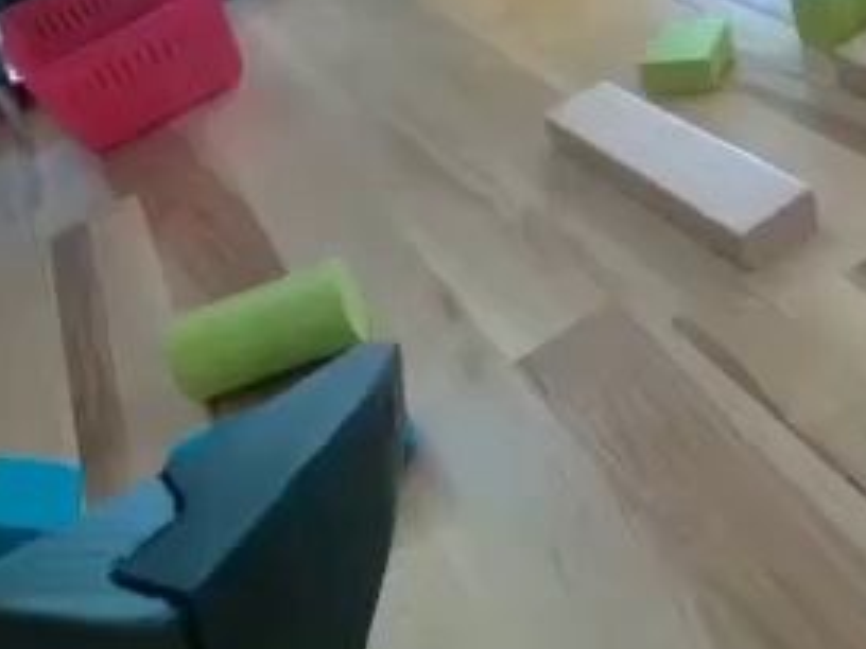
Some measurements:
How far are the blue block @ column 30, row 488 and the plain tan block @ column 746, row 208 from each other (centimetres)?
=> Close to 23.5 cm.
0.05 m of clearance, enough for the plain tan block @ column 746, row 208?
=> yes
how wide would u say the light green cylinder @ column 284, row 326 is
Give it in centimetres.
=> roughly 2.7 cm
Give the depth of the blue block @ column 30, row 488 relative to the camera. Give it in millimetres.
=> That's 314 mm.
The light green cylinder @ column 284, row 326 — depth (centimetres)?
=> Around 33.2 cm.
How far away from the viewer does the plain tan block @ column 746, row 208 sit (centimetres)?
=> Its depth is about 31.6 cm.
